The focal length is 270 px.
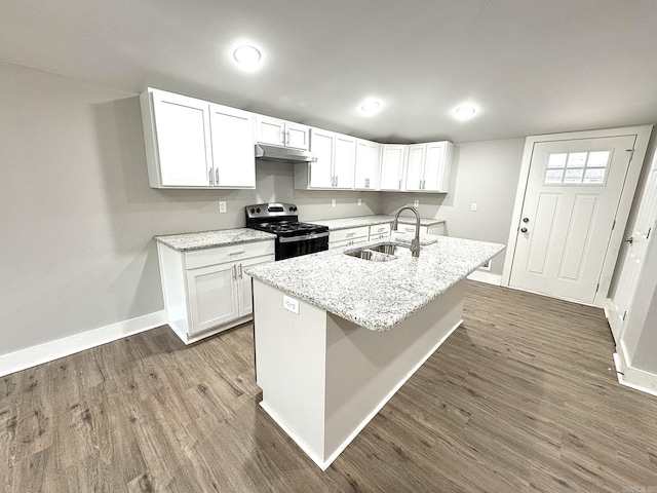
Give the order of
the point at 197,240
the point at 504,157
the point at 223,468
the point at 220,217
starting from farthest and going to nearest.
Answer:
1. the point at 504,157
2. the point at 220,217
3. the point at 197,240
4. the point at 223,468

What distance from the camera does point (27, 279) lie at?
2.04m

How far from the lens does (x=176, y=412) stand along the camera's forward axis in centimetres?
170

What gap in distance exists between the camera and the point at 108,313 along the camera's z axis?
2.43m

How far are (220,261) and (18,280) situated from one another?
4.63 feet

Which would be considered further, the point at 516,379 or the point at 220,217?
the point at 220,217

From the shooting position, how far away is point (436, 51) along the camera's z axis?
2.32m

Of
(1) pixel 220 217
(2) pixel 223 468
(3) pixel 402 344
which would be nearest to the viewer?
(2) pixel 223 468

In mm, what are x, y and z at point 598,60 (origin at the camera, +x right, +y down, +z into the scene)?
(2229, -1535, 2203)

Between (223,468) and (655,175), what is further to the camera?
(655,175)

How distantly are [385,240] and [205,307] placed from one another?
172cm

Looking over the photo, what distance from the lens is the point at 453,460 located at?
1.44 metres

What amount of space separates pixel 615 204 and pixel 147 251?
5.18m

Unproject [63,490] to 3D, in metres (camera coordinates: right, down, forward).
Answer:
(-1.25, 1.14, 1.25)

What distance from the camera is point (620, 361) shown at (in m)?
2.26

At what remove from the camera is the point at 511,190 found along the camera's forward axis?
3.82 meters

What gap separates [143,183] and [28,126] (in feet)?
2.47

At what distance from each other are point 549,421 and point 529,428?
0.59 feet

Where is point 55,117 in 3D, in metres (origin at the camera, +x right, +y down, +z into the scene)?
(-2.05, -0.97, 2.01)

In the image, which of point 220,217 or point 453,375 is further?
point 220,217

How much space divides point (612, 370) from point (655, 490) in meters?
1.16

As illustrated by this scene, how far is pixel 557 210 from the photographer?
3.51 metres

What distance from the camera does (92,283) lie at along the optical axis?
2322 mm
